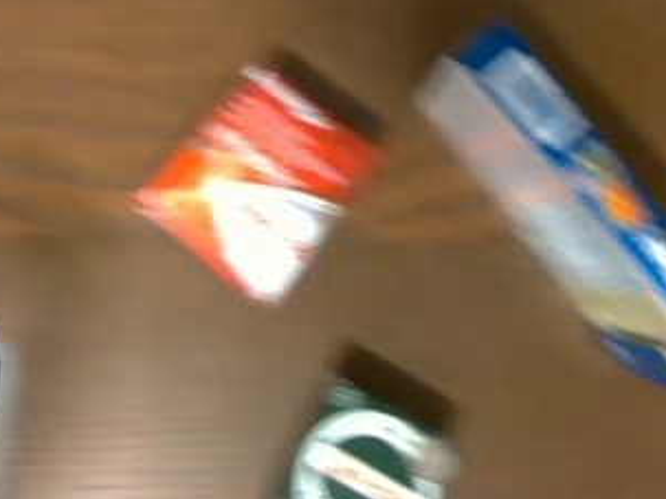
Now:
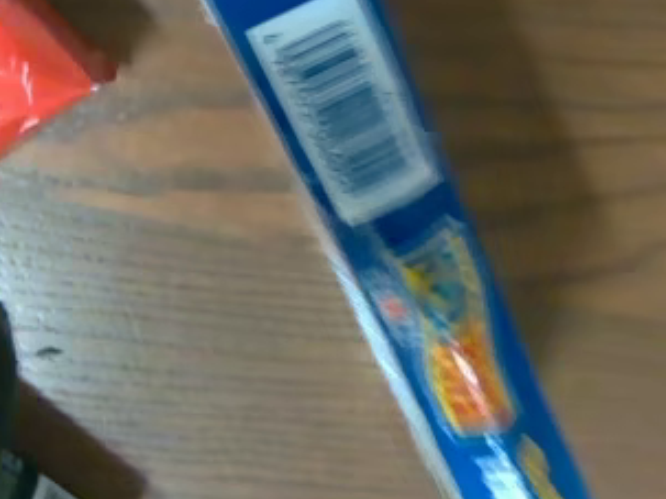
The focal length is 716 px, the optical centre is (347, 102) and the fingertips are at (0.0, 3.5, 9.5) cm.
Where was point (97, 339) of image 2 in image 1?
[399, 309]
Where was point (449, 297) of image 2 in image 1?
[607, 170]
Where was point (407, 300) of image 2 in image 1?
[586, 173]
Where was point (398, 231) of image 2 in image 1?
[571, 145]
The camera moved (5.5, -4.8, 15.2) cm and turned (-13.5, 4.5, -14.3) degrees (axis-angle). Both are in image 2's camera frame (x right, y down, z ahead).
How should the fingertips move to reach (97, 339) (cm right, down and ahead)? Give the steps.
Match in image 1: (399, 309)
Lens distortion: small
Without the rotation = (399, 309) rotated by (13.5, -4.5, 14.3) degrees = (312, 136)
Disparity in x = 312 - 97 = 215 px
Pixels from centre = 312 - 347 = -35 px
Depth = (focal length * move right - pixels from centre * move ahead) / disparity = (716 * 5.5 - (-35) * 15.2) / 215 = (3938 - (-532)) / 215 = 4470 / 215 = 20.8 cm
Right of the camera = (x - centre x) * depth / focal length = (97 - 347) * 20.8 / 716 = -7.3 cm
Down from the camera = (y - centre y) * depth / focal length = (339 - 102) * 20.8 / 716 = 6.9 cm
Offset = (right, down, depth) - fingertips = (-7.3, 6.9, 20.8) - (0.0, 3.5, 9.5) = (-7.3, 3.4, 11.3) cm
Between the fingers? no
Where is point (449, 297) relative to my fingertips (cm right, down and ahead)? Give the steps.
Match in image 1: (607, 170)
Lens distortion: small
Without the rotation = (607, 170) rotated by (13.5, -4.5, 14.3) degrees = (541, 56)
Disparity in y = 56 - 297 = -241 px
Pixels from centre = 56 - 102 = -46 px
Depth = (focal length * move down - pixels from centre * move ahead) / disparity = (716 * (-4.8) - (-46) * 15.2) / (-241) = (-3436.8 - (-699.2)) / (-241) = -2737.6 / (-241) = 11.4 cm
Right of the camera = (x - centre x) * depth / focal length = (449 - 347) * 11.4 / 716 = 1.6 cm
Down from the camera = (y - centre y) * depth / focal length = (297 - 102) * 11.4 / 716 = 3.1 cm
Offset = (right, down, depth) - fingertips = (1.6, 3.1, 11.4) - (0.0, 3.5, 9.5) = (1.6, -0.4, 1.9) cm
Between the fingers? no
